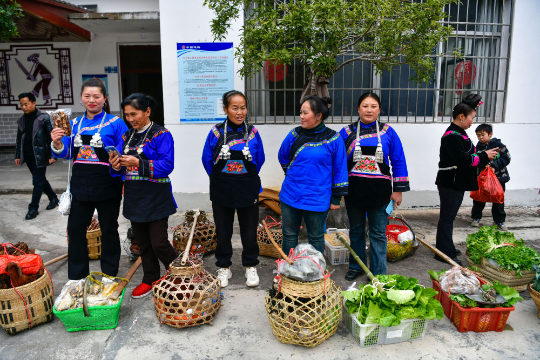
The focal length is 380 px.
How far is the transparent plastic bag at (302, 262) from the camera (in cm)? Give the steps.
Edges: (276, 262), (325, 262)
Physical span ≈ 33.0 cm
Apparent span = 325 - 276 = 49 px
Distance = focal length * physical span / apparent span = 380 * 33.0 / 49 = 255.9 cm
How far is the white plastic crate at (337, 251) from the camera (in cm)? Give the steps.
Edges: (335, 227), (335, 265)
Physical span ≈ 38.0 cm
Apparent span = 265 - 227 = 38 px
Distance = focal length * physical span / apparent span = 380 * 38.0 / 38 = 380.0 cm
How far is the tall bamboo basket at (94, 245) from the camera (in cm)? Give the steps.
Edges: (93, 229), (96, 259)
Physical span ≈ 31.2 cm
Apparent span = sqrt((96 - 93)^2 + (259 - 229)^2) = 30 px
Distance = focal length * physical span / apparent span = 380 * 31.2 / 30 = 395.2 cm
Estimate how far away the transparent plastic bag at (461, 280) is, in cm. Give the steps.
Edges: (438, 279), (479, 281)
Physical span ≈ 30.3 cm
Apparent span = sqrt((479 - 438)^2 + (281 - 279)^2) = 41 px
Distance = focal length * physical span / apparent span = 380 * 30.3 / 41 = 280.8 cm
